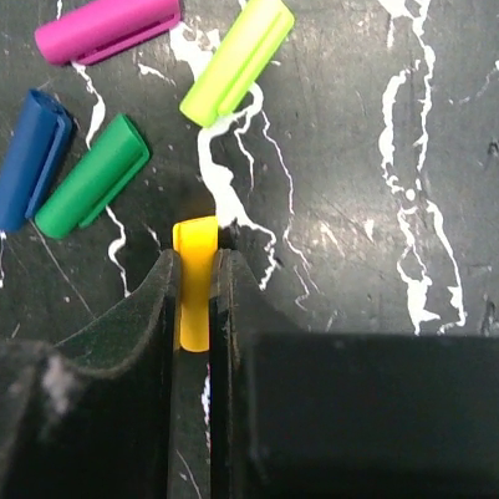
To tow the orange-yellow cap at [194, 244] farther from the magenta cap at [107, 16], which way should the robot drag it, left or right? right
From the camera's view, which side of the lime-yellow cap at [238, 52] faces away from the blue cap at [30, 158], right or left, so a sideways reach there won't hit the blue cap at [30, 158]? right
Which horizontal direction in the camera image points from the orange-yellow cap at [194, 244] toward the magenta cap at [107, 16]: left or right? left
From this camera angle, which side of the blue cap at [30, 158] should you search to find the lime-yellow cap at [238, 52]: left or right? right
